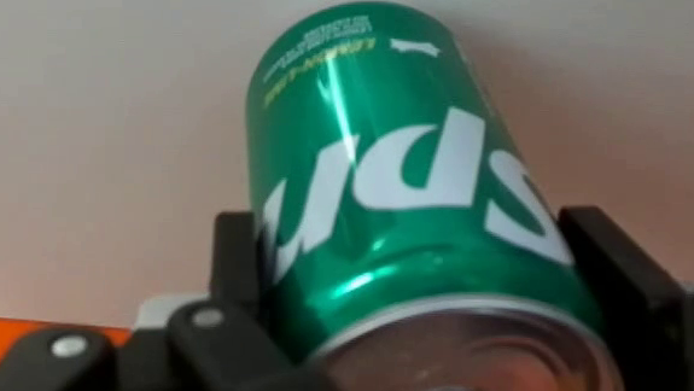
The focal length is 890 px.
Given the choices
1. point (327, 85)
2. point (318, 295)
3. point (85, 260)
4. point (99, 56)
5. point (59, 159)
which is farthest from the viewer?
point (85, 260)

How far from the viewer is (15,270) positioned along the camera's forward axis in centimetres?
33.4

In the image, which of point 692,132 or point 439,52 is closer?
point 439,52

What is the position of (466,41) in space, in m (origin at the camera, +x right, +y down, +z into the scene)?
(0.030, -0.039, 0.228)

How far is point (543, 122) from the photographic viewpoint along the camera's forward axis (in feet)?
0.82

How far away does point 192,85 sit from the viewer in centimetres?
24.4

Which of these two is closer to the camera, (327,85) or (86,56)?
(327,85)

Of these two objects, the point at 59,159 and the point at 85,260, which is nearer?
the point at 59,159

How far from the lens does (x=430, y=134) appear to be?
0.519 feet

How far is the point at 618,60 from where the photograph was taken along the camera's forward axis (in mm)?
232

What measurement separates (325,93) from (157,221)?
0.14 m

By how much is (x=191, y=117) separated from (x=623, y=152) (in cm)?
12.3

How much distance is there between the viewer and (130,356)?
0.12 m

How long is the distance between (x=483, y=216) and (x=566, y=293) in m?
0.02

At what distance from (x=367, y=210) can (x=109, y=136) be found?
0.473 ft

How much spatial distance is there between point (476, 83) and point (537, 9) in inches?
1.71

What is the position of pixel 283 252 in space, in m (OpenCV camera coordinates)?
(-0.011, 0.010, 0.148)

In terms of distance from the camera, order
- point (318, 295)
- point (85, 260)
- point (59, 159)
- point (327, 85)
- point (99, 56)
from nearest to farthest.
point (318, 295) → point (327, 85) → point (99, 56) → point (59, 159) → point (85, 260)

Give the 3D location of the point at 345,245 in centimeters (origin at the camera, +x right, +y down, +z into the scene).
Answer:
(0.0, 0.8, 14.0)

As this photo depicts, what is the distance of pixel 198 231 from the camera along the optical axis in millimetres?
303

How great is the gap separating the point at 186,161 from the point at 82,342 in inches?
6.34

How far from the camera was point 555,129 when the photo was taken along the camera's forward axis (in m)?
0.25

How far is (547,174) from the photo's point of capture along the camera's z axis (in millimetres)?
269
